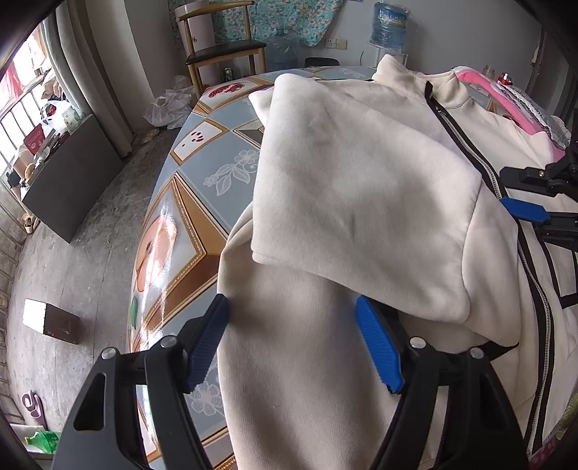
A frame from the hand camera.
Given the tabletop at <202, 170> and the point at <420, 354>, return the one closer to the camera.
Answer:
point at <420, 354>
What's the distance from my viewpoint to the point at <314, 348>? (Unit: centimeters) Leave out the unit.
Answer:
9.7
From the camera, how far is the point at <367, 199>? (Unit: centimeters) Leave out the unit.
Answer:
10.9
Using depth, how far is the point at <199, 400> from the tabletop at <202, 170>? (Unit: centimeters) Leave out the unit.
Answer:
18.0
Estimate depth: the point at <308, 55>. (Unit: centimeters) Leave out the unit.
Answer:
118.0
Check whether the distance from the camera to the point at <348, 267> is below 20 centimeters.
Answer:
yes
